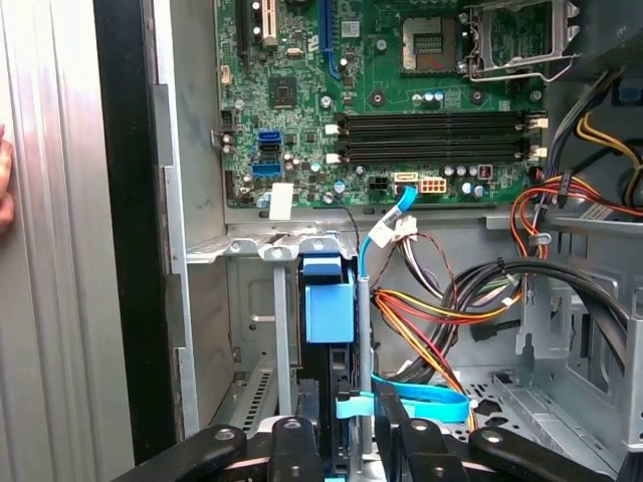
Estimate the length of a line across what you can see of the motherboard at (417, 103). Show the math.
Actual size ≈ 24.2 cm
Edges: (220, 103), (542, 103)
Size in the image = 542 − 220 = 322 px
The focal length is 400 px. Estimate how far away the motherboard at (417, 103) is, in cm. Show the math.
Depth = focal length × actual size / size in the image = 400 × 24.2 / 322 = 30.1 cm
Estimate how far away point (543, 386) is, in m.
0.31
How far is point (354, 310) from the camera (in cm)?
18.2
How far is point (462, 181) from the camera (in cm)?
30.2
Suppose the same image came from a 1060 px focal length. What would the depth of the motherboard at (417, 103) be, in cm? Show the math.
Depth = focal length × actual size / size in the image = 1060 × 24.2 / 322 = 79.7 cm
